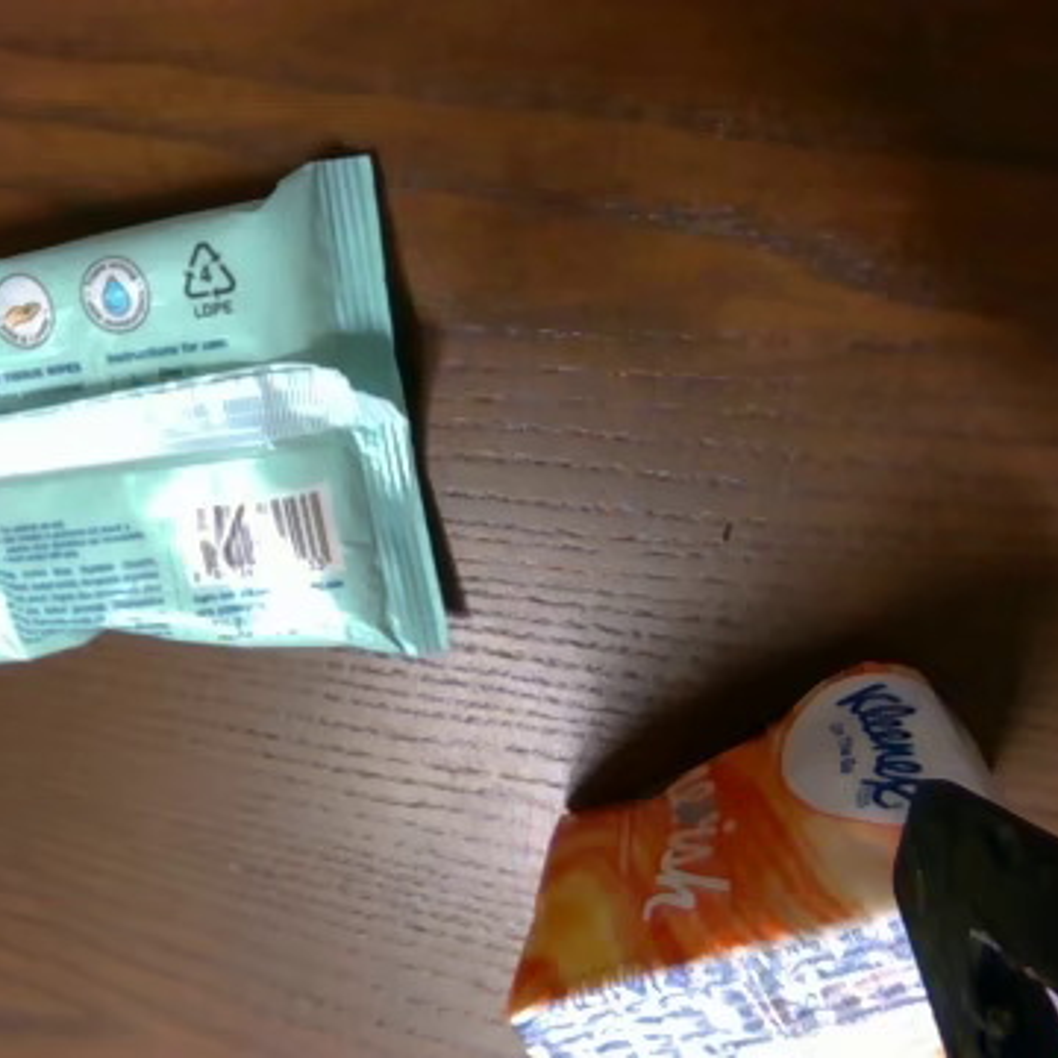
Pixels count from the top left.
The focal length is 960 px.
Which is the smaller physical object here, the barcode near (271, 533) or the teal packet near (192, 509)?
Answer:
the barcode
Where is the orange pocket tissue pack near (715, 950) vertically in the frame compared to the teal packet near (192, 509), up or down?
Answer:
down
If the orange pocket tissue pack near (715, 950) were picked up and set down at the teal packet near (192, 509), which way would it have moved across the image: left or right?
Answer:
left
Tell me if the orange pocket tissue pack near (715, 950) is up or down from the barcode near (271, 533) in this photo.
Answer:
down
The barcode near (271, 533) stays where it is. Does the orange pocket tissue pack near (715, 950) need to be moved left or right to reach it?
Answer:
left
